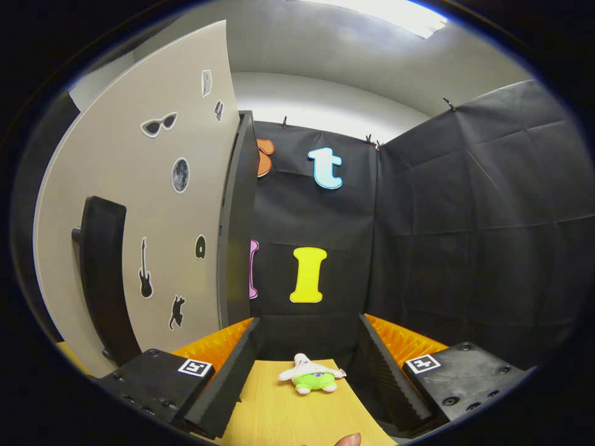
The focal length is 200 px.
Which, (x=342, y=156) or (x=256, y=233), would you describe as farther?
(x=342, y=156)

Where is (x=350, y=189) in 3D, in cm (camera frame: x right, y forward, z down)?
(28.9, 104.8, -21.2)

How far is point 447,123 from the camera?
1.919 feet

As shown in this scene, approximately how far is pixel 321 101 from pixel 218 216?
1.283m

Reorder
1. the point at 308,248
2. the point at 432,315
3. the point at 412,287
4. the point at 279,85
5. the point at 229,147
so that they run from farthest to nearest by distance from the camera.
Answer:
the point at 279,85, the point at 308,248, the point at 412,287, the point at 432,315, the point at 229,147

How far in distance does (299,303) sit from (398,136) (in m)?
1.168

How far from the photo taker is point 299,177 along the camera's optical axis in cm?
98.3

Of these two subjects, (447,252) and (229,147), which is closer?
(229,147)

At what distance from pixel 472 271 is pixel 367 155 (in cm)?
93.0

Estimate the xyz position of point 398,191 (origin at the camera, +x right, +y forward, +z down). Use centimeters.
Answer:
(51.3, 90.7, -18.8)

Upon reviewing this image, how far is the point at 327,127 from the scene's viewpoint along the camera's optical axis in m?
1.115

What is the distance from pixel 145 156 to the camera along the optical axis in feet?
0.419

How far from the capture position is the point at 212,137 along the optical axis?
28.5cm

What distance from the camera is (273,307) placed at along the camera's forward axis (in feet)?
2.959

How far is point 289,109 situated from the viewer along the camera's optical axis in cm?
108.2

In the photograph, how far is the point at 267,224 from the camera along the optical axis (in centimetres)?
93.3

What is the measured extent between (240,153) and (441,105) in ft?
6.839

